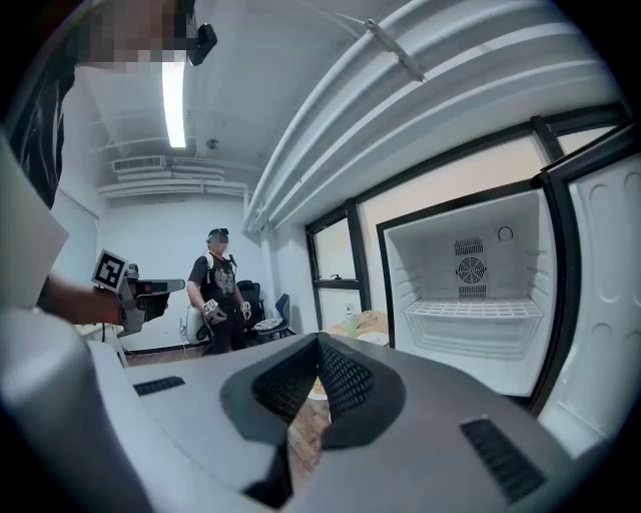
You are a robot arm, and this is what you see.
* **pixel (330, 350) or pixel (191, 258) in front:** Pixel (330, 350).
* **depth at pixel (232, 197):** 2.46 m.
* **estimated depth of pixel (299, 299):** 2.05 m.
